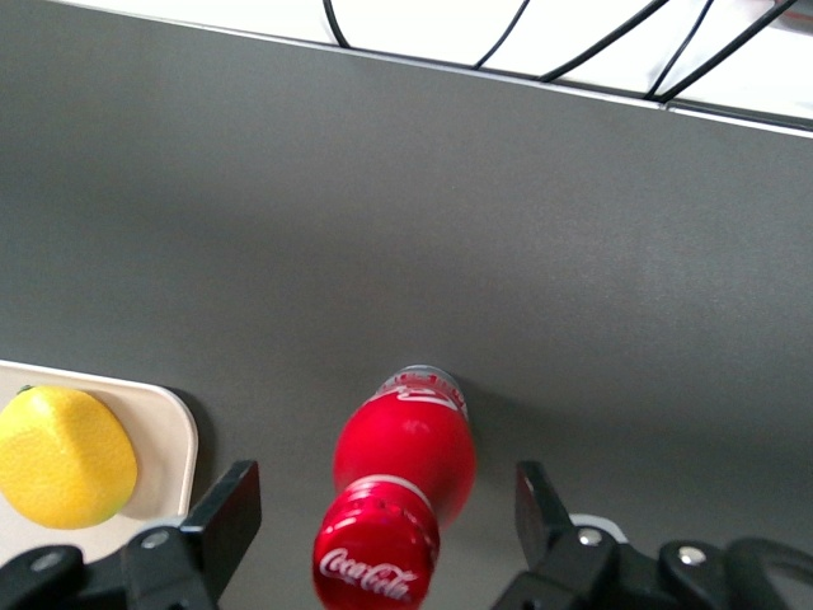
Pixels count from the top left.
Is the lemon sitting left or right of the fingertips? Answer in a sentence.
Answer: Horizontally, the lemon is offset from the gripper to the left.
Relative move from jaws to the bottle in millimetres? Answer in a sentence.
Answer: The fingertips will meet the bottle after a gripper-frame move of 7 mm to the right, 8 mm up and 8 mm back.
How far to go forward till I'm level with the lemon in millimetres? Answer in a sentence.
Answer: Counting only the direction the gripper points, the lemon is ahead of the jaw tips by 88 mm.
